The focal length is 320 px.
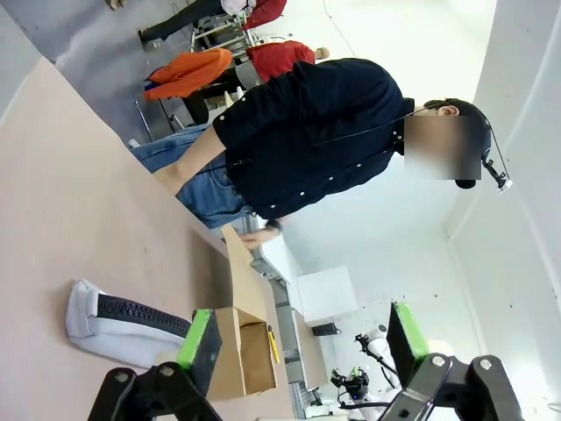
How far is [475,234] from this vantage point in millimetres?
2704

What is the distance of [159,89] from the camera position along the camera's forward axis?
76.77 inches

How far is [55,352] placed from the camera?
26.4 cm

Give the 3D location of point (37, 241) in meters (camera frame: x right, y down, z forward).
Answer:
(-0.278, 0.030, 0.287)

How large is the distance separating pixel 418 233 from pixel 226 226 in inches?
128.43

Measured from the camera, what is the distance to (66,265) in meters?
0.325

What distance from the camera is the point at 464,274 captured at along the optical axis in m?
3.162

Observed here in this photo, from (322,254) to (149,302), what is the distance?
10.476 feet

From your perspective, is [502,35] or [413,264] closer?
[502,35]

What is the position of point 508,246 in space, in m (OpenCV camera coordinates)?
(1.883, 0.254, 2.145)

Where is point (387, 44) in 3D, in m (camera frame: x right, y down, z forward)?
(1.019, -1.626, 2.607)

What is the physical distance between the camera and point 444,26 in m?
2.380

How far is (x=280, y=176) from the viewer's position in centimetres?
82.1

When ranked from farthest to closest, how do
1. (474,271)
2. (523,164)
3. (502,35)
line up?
(474,271), (523,164), (502,35)

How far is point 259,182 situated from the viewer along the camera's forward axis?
2.729 feet

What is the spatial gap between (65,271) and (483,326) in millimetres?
3726

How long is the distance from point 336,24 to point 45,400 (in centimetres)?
308.2

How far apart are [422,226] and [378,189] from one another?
1.057 m

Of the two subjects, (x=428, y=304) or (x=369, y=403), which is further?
(x=428, y=304)

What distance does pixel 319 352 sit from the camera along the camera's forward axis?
2672 millimetres

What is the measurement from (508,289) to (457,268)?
39.27 inches

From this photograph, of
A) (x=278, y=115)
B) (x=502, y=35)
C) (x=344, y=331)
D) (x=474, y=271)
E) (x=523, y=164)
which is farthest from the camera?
(x=344, y=331)

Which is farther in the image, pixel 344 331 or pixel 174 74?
pixel 344 331
